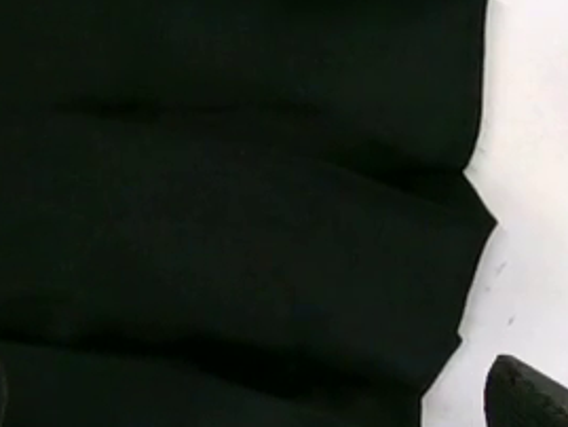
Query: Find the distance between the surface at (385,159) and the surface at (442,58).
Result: 1.7 inches
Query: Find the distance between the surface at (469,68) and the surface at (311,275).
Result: 3.8 inches
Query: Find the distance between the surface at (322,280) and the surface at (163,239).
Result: 2.5 inches
